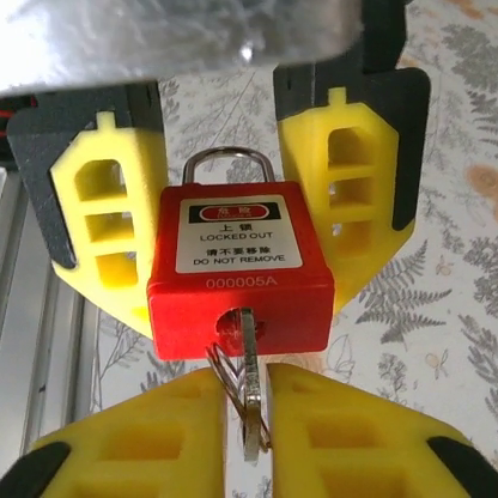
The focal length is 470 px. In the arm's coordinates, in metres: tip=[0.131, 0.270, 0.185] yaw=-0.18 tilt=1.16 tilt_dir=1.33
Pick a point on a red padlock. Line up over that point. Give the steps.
Red padlock: pixel (243, 271)
Spot straight below the gripper: (246, 388)
Offset right in the image ≈ -0.002 m
Offset up in the image ≈ 0.020 m
Image right, in the arm's axes = (cos(yaw), sin(yaw)) = (cos(-0.18), sin(-0.18)) = (0.984, -0.179)
Image up, in the arm's axes = (-sin(yaw), cos(yaw)) = (0.179, 0.984)
Move = offset right · image right + offset up · image up = -0.002 · (0.984, -0.179) + 0.020 · (0.179, 0.984) = (0.002, 0.020) m
Goal = tip + move = (0.131, 0.270) + (0.002, 0.020) = (0.133, 0.290) m
Length of the move = √(0.002² + 0.020²) = 0.02010 m
Lined up before the move (within 0.02 m)? 0.02010 ≥ 0.02, so no
